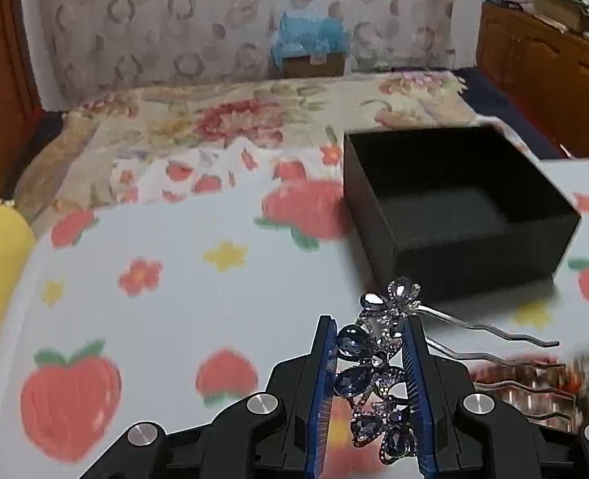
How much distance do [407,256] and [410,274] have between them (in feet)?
0.051

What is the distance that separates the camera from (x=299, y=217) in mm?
307

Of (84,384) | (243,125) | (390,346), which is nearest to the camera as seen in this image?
(390,346)

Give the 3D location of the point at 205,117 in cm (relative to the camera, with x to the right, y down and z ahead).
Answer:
(-27.9, -36.4, 114.7)

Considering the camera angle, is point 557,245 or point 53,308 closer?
point 557,245

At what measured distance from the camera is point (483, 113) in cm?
107.0

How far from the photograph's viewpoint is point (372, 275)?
0.256m

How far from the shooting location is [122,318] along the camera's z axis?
245 mm

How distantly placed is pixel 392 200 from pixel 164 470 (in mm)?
278

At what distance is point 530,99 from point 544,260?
1.825m

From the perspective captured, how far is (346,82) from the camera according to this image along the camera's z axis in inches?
49.62

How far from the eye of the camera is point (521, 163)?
0.256 m

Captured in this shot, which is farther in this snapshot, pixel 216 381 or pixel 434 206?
pixel 434 206

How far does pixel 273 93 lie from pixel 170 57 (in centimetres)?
97.6

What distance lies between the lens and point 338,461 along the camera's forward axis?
169mm

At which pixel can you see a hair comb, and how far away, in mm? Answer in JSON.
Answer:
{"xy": [381, 371], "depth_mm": 127}

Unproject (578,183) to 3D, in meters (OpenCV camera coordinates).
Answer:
(0.277, -0.055, 0.316)

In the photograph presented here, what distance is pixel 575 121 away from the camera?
1.311m
